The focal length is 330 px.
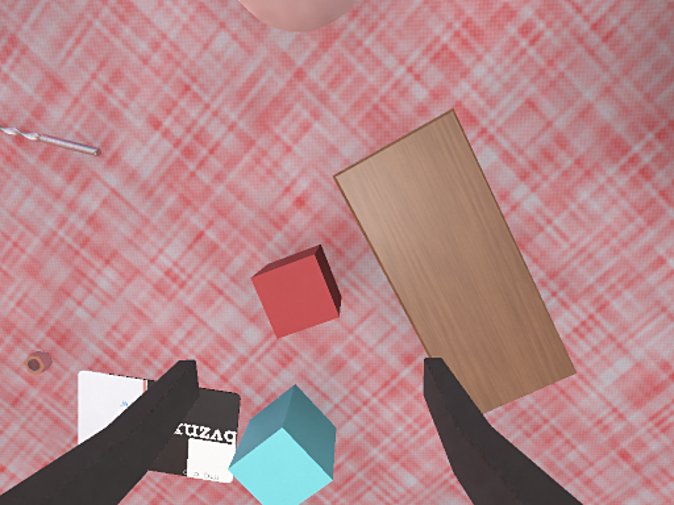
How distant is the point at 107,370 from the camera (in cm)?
17.1

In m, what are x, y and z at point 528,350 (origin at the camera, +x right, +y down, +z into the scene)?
(0.071, 0.036, 0.122)

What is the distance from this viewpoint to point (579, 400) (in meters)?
0.163

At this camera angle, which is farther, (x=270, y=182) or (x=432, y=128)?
(x=270, y=182)

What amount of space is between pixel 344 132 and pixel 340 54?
0.032 metres

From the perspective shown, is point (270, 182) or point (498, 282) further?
point (270, 182)

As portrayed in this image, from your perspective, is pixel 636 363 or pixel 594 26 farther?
pixel 636 363

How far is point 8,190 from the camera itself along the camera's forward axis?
15.7cm

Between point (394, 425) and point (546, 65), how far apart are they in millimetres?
181

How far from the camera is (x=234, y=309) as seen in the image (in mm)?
163

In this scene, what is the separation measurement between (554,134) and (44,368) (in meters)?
0.269

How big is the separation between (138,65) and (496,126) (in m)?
0.159

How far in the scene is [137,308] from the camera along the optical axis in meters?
0.165

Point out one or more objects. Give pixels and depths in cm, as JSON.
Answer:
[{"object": "block", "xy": [456, 263], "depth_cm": 11.8}, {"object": "cube", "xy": [298, 291], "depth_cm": 13.1}, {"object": "nut", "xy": [34, 364], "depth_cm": 17.0}, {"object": "card", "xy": [194, 439], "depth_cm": 17.5}]

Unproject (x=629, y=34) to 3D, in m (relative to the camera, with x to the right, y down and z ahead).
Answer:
(0.120, -0.089, 0.135)

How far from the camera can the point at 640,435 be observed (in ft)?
0.540

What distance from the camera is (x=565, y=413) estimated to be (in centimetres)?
16.4

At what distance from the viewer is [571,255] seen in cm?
15.1
